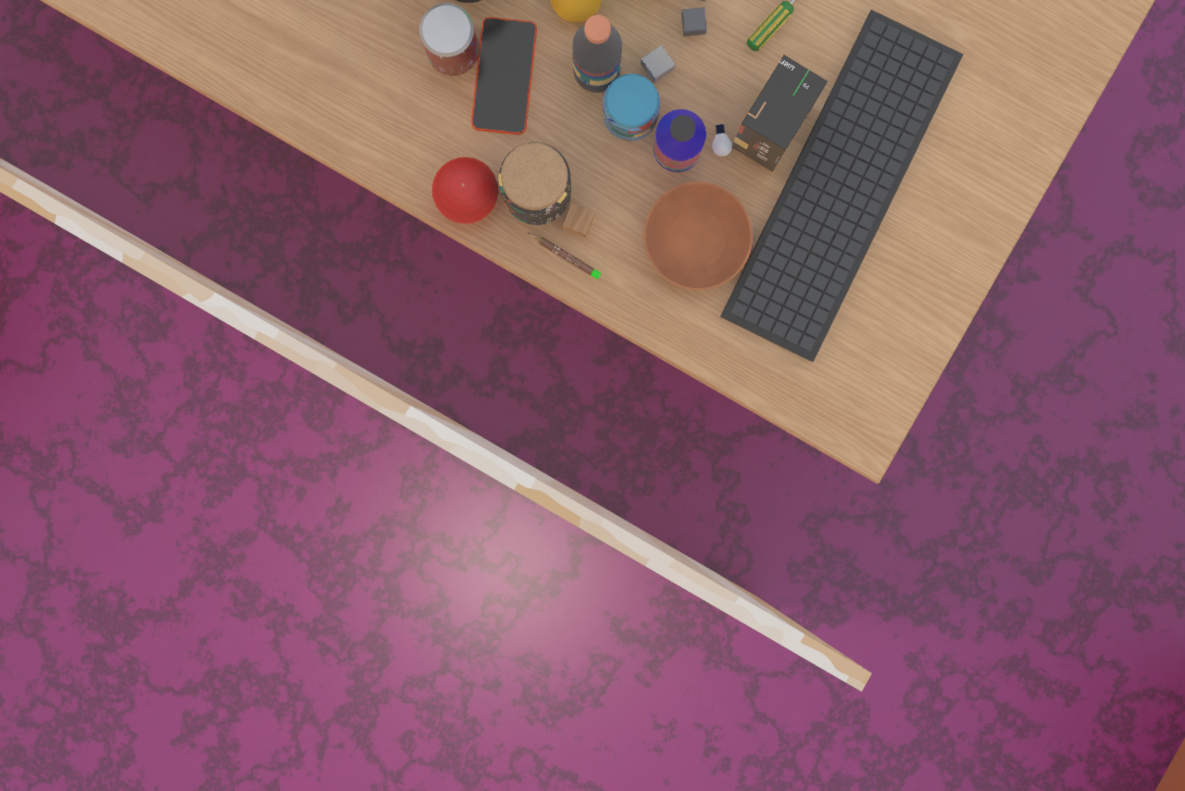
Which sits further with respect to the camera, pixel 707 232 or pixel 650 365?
pixel 650 365

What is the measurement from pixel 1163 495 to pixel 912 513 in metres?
0.406

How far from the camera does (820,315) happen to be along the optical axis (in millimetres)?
2505

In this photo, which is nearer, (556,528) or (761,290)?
(761,290)

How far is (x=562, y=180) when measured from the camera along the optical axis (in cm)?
239.6

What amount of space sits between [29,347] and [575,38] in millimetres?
1274

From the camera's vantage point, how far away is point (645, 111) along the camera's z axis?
7.993 ft

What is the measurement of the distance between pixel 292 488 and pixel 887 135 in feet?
3.962

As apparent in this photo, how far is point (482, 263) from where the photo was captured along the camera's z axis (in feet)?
10.623

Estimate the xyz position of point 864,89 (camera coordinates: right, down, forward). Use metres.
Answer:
(0.342, -0.385, 2.517)

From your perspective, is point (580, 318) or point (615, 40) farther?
point (580, 318)

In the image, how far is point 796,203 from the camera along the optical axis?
2511 millimetres

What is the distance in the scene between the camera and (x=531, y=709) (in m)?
3.207

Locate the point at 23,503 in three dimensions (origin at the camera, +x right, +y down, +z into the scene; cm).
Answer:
(-91.7, 17.4, 321.9)

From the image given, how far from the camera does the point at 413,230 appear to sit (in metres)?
3.240

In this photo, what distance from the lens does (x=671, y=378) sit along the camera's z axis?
3.230m

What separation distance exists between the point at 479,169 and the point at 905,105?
0.544 meters
